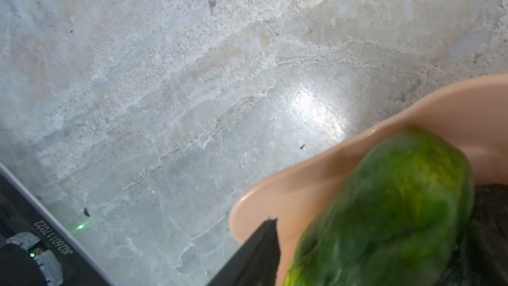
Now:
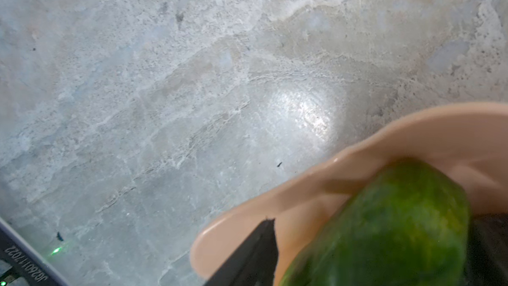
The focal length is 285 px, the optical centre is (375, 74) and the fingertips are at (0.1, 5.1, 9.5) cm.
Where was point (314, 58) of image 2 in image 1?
[340, 44]
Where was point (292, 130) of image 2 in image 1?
[316, 114]
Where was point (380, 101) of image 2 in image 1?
[403, 87]
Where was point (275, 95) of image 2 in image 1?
[301, 80]
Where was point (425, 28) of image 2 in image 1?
[450, 17]
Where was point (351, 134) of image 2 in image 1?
[373, 118]
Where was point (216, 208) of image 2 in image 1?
[239, 188]
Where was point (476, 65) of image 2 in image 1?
[499, 54]
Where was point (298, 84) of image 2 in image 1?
[323, 69]
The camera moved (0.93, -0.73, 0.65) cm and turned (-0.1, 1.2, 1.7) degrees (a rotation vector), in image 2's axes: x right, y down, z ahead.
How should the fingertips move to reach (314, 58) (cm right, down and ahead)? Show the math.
Match in image 1: (340, 44)
Lens distortion: small
With the camera's turn undone = (340, 44) rotated by (0.1, -1.2, -1.7) degrees = (333, 45)
Disparity in x = 333 − 314 = 19 px
Pixels from centre = 333 − 375 = -42 px
Depth = (focal length × move right − pixels from centre × move ahead) ÷ disparity = (285 × 0.93 − (-42) × 0.65) ÷ 19 = (265.05 − (-27.3)) ÷ 19 = 292.35 ÷ 19 = 15.4 cm
Right of the camera = (x − centre x) × depth ÷ focal length = (314 − 375) × 15.4 ÷ 285 = -3.3 cm
Down from the camera = (y − centre y) × depth ÷ focal length = (58 − 74) × 15.4 ÷ 285 = -0.9 cm
From the fingertips = (right, down, depth) − fingertips = (-3.3, -0.9, 15.4) − (0.1, 5.1, 9.5) = (-3.4, -6.0, 5.9) cm
If I closed now, would that point be between the fingertips? no
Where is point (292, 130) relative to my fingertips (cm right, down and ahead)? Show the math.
Match in image 1: (316, 114)
Lens distortion: small
With the camera's turn undone = (316, 114) rotated by (0.1, -1.2, -1.7) degrees = (311, 116)
Disparity in x = 311 − 292 = 19 px
Pixels from centre = 311 − 375 = -64 px
Depth = (focal length × move right − pixels from centre × move ahead) ÷ disparity = (285 × 0.93 − (-64) × 0.65) ÷ 19 = (265.05 − (-41.6)) ÷ 19 = 306.65 ÷ 19 = 16.1 cm
Right of the camera ≈ -4.7 cm
Down from the camera ≈ 3.0 cm
From the fingertips = (right, down, depth) − fingertips = (-4.7, 3.0, 16.1) − (0.1, 5.1, 9.5) = (-4.8, -2.1, 6.6) cm
If I closed now, would that point be between the fingertips? no
